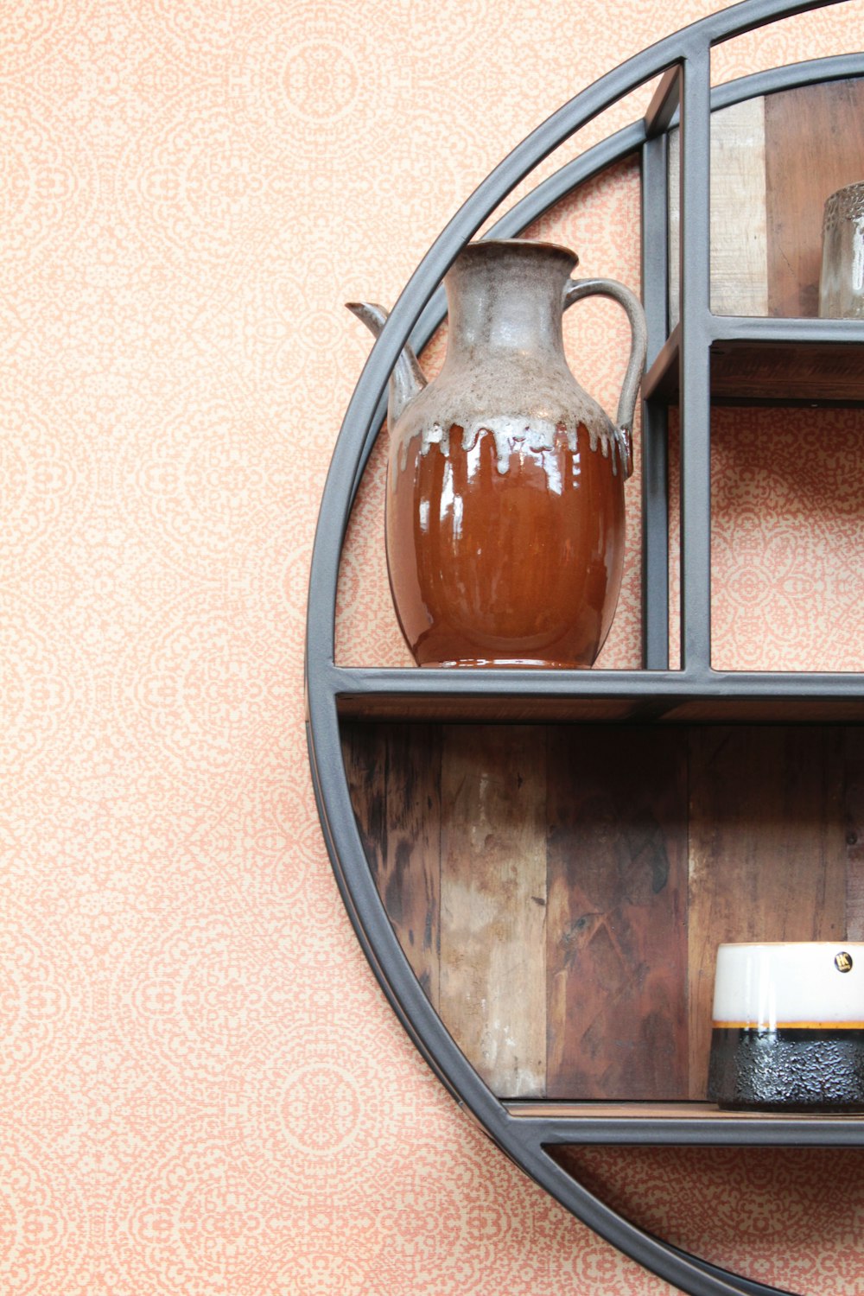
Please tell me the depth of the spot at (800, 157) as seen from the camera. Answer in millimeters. 1161mm.
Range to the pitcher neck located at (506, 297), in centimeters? 103.6cm.
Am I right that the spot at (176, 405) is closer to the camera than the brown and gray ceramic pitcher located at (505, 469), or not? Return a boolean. False
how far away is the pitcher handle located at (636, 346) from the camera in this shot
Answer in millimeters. 1051mm.
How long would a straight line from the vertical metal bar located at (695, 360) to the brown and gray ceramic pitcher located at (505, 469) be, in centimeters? 11.4cm.
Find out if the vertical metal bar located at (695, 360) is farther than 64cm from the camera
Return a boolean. True
